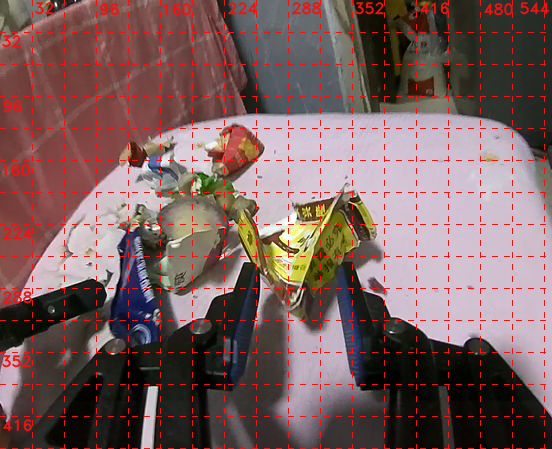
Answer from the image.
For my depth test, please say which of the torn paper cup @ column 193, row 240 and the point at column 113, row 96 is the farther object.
point at column 113, row 96

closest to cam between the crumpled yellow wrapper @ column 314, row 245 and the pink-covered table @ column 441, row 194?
crumpled yellow wrapper

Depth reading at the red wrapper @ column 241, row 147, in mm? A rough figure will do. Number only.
238

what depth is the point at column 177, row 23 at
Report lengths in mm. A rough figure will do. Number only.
385

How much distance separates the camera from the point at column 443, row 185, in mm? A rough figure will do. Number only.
152

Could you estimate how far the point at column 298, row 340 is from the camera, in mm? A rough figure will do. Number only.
118

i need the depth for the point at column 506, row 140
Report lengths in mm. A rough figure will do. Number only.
159

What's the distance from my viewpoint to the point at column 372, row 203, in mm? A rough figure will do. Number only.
165

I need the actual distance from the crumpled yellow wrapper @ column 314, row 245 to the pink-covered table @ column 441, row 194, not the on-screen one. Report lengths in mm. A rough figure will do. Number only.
94

